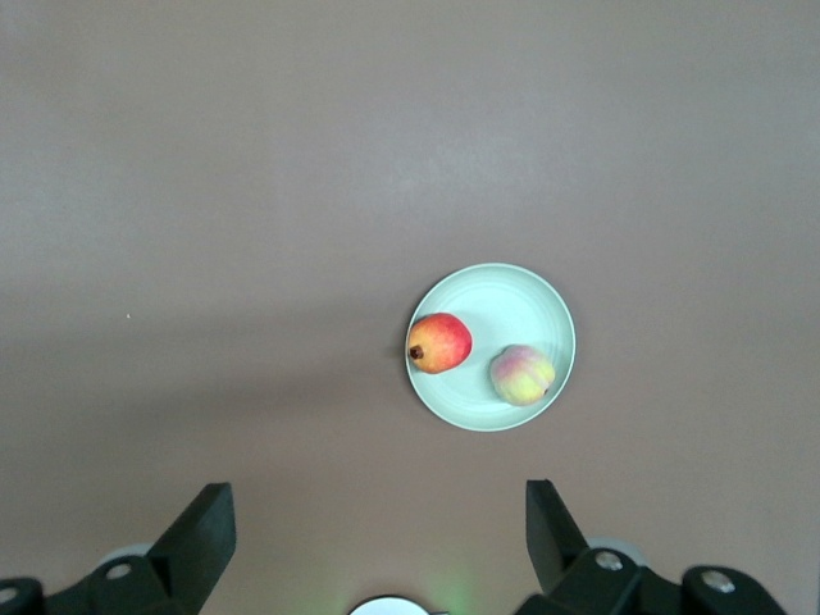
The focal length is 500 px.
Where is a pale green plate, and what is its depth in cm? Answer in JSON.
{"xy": [508, 306], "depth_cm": 65.8}
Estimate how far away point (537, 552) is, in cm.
13.5
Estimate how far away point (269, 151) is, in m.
0.615
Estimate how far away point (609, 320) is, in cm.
67.4
